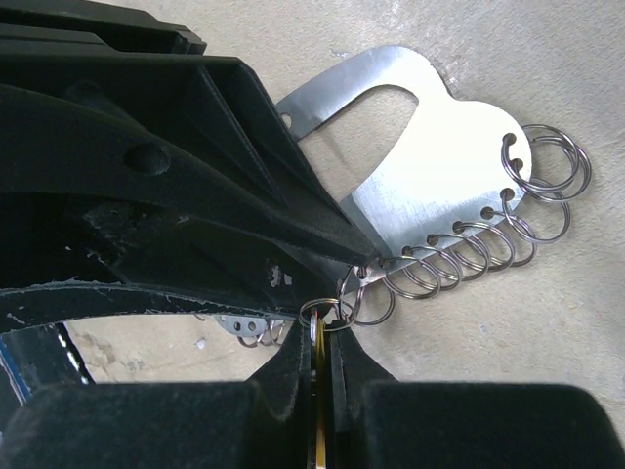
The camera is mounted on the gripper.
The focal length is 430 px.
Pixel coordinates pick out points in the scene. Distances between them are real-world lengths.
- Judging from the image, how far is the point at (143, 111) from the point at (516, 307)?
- The straight-line distance between the point at (143, 111) and the point at (516, 307) is 0.135 meters.
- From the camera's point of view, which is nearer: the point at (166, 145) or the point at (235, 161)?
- Between the point at (166, 145) and the point at (235, 161), the one that comes first in depth is the point at (166, 145).
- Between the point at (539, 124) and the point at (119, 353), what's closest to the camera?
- The point at (539, 124) and the point at (119, 353) differ in depth, and the closer of them is the point at (539, 124).
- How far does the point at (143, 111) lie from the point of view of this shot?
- In camera coordinates, the point at (143, 111) has a depth of 0.114 meters.
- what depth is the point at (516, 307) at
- Seen from the camera, the point at (516, 307) lies at a depth of 0.148 meters.
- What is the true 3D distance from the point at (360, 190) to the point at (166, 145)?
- Taking depth into account, the point at (360, 190) and the point at (166, 145) are 0.090 meters apart.
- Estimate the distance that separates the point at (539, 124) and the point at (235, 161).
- The actual distance between the point at (539, 124) and the point at (235, 161) is close to 0.099 meters.
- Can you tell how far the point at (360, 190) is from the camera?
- Along the camera's viewing axis, the point at (360, 190) is 0.168 meters out.
